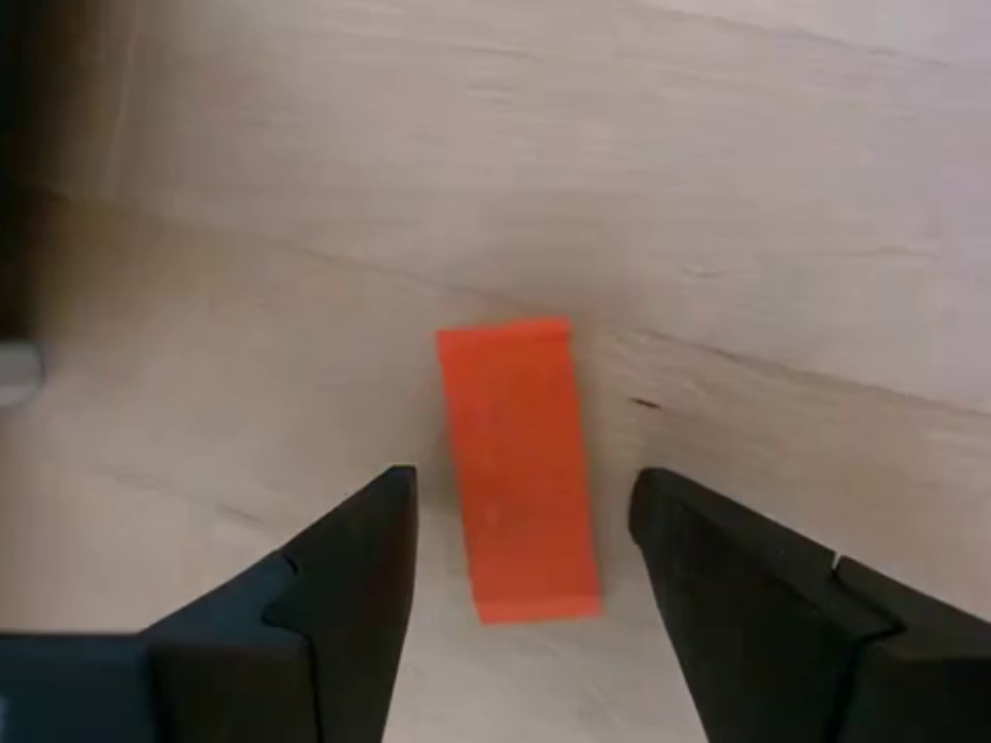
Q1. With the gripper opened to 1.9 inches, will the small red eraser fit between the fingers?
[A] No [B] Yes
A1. B

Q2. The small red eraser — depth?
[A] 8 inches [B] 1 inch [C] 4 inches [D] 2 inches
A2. C

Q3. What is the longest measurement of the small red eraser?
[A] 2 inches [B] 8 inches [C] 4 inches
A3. A

